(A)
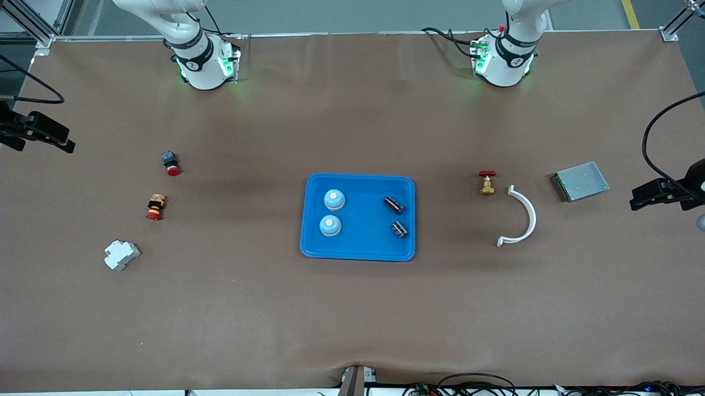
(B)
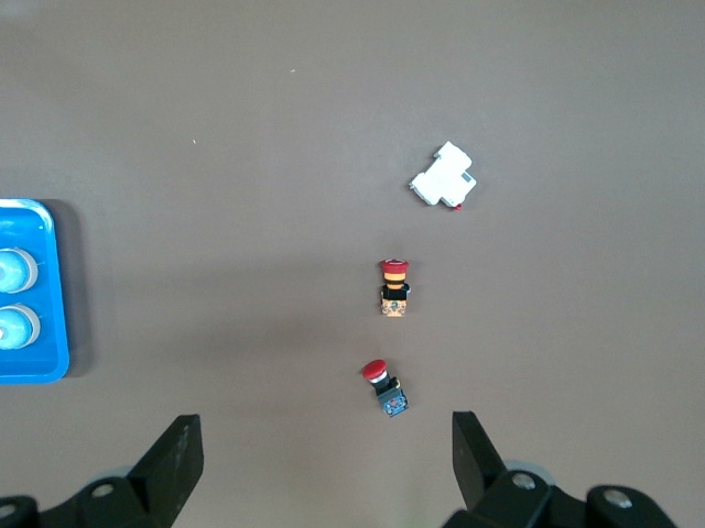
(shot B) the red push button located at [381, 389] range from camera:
62.3 cm.
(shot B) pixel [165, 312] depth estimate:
62.5 cm.
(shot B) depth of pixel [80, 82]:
57.8 cm.
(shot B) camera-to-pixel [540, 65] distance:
57.7 cm.
